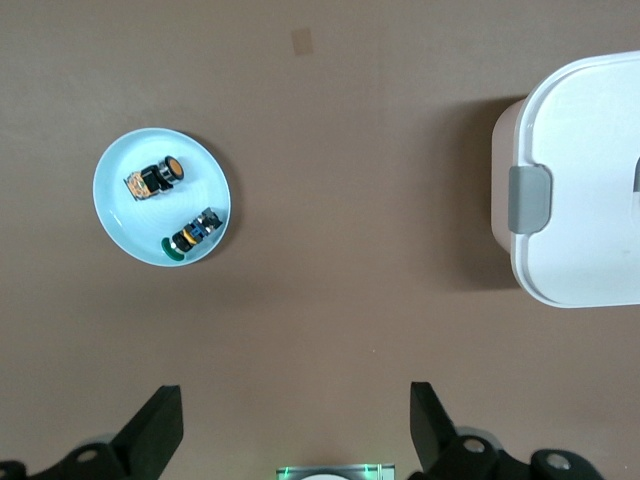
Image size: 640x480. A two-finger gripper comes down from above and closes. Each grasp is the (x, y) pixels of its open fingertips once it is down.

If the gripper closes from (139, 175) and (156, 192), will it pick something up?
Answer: No

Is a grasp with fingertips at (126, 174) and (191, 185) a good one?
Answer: Yes

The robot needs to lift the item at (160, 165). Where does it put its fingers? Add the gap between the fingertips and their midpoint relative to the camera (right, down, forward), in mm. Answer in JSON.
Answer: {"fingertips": [[149, 159], [169, 197]], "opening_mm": 56, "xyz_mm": [-218, -88, 514]}

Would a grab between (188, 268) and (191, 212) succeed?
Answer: Yes

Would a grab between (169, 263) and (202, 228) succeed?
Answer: No

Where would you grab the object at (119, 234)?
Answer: [[174, 224], [193, 268]]

